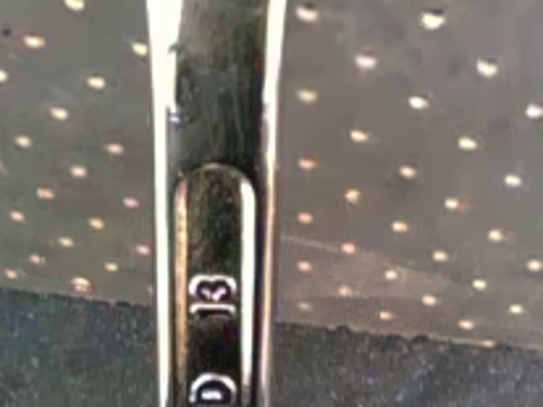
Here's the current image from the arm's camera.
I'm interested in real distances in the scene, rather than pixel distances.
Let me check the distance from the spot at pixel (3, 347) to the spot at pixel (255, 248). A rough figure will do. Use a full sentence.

The actual distance between the spot at pixel (3, 347) and the spot at pixel (255, 248) is close to 0.24 meters.

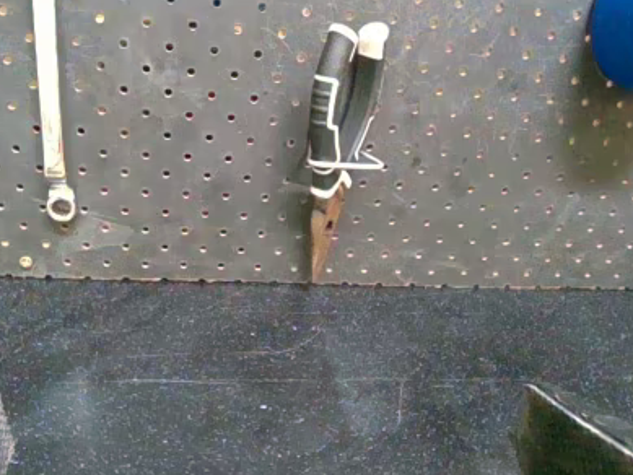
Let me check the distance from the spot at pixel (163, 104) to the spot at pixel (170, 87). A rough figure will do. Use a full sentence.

The actual distance between the spot at pixel (163, 104) and the spot at pixel (170, 87) is close to 0.01 meters.

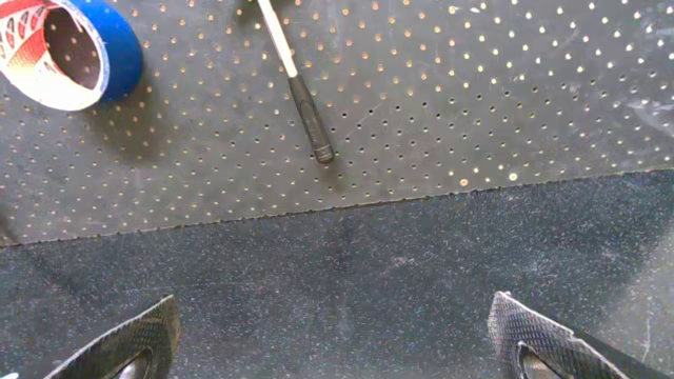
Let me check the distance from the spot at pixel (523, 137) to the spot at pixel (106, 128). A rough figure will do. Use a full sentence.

The actual distance between the spot at pixel (523, 137) and the spot at pixel (106, 128) is close to 0.42 meters.

